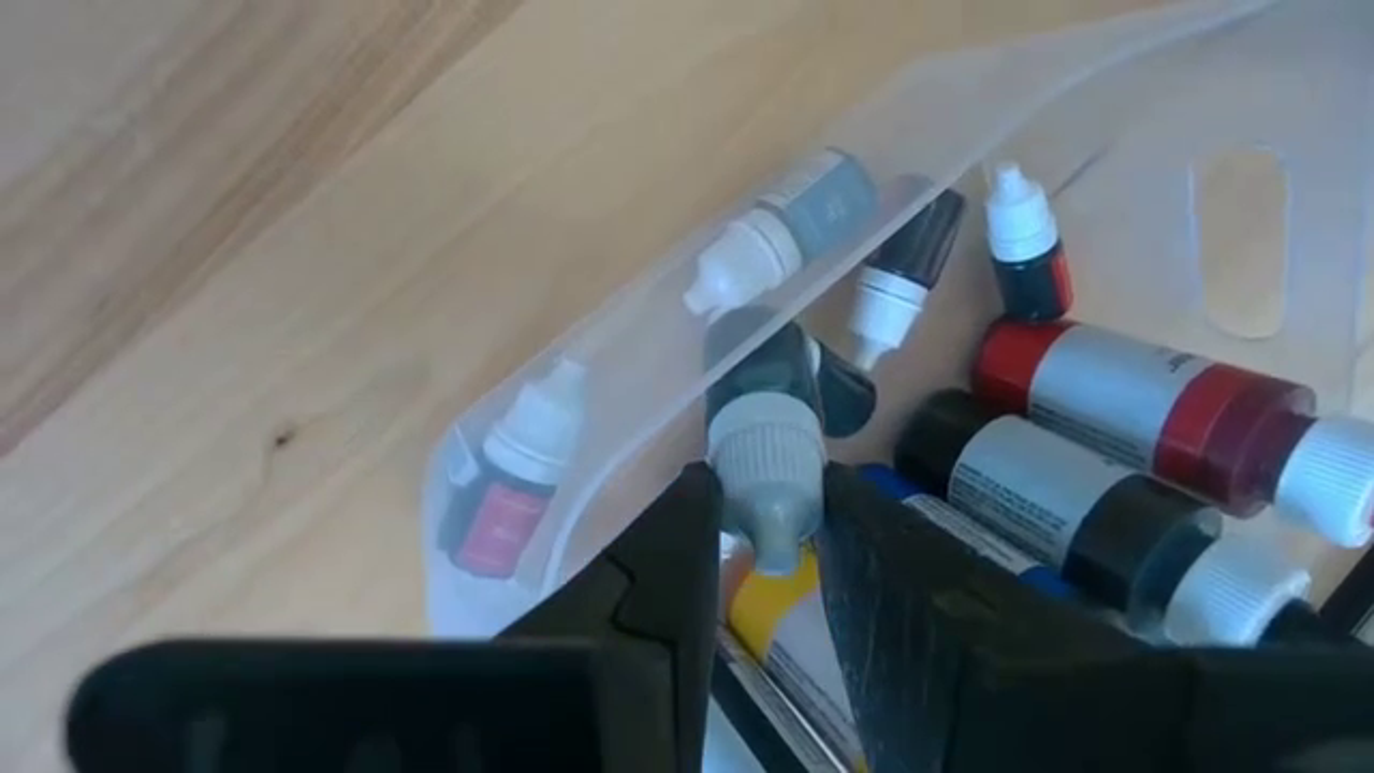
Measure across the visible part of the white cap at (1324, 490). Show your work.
Real size ≈ 2.5 cm
Opposite edges: (1324, 419), (1324, 535)
Apparent size = 535 − 419 = 116 px
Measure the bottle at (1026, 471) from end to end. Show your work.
Real size ≈ 7.7 cm
Opposite edges: (924, 403), (1181, 574)
Apparent size = √((1181 − 924)² + (574 − 403)²) = 309 px
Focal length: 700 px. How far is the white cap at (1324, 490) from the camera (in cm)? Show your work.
Distance = focal length × real size / apparent size = 700 × 2.5 / 116 = 15.1 cm
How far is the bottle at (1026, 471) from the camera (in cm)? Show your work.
Distance = focal length × real size / apparent size = 700 × 7.7 / 309 = 17.4 cm
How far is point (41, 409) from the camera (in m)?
0.115
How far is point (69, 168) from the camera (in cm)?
10.7
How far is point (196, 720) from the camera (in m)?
0.035
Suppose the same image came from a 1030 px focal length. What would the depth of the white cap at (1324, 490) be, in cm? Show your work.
Distance = focal length × real size / apparent size = 1030 × 2.5 / 116 = 22.2 cm
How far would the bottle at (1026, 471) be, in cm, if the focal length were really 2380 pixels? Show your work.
Distance = focal length × real size / apparent size = 2380 × 7.7 / 309 = 59.3 cm
